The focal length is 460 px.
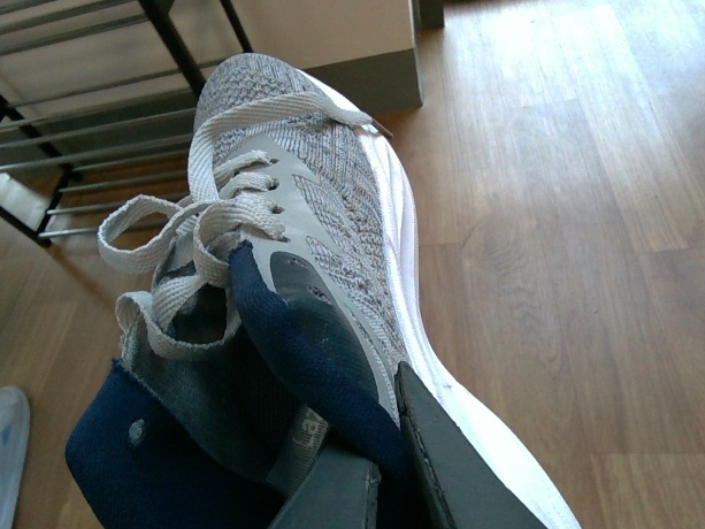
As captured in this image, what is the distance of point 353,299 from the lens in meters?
0.104

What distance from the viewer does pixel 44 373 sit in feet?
2.377

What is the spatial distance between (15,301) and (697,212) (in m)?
1.118

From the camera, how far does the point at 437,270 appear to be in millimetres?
666

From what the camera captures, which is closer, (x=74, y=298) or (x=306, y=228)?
(x=306, y=228)

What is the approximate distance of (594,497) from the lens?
48.2 centimetres

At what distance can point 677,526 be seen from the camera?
0.450 metres

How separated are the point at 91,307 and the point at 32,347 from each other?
113 mm

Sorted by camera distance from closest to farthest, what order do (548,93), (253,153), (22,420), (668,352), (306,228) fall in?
1. (306,228)
2. (253,153)
3. (668,352)
4. (22,420)
5. (548,93)

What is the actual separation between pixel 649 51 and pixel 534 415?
717 mm

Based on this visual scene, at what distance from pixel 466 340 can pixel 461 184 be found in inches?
10.71

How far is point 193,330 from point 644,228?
69.7 centimetres

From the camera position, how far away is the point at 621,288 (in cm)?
59.8

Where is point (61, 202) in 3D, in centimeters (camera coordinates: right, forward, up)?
(-59.7, 93.2, 12.6)

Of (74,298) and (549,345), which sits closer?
(549,345)

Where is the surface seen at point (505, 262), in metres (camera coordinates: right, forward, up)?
(0.217, 0.651, 0.002)

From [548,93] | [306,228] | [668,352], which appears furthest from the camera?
[548,93]

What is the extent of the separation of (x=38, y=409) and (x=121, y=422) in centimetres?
75.7

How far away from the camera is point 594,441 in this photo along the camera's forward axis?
51.1 centimetres

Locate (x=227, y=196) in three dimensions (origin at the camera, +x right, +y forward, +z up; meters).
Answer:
(-0.036, 0.134, 0.020)

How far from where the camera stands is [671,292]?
58.2 cm

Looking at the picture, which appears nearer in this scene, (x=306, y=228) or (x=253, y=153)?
(x=306, y=228)

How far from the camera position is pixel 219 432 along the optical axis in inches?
3.99
